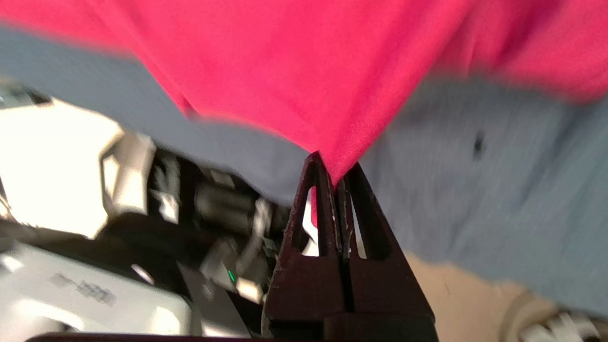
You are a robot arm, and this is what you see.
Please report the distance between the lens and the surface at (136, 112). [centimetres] I'd estimate 21.1 cm.
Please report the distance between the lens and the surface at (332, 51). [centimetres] I'd estimate 13.0 cm.
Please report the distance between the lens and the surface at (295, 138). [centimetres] I'd estimate 16.3 cm.
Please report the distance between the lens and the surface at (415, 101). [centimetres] I'd estimate 14.1 cm.
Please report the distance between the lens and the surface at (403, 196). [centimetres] I'd estimate 17.2 cm.
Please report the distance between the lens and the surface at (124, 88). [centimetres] I'd estimate 19.8 cm.
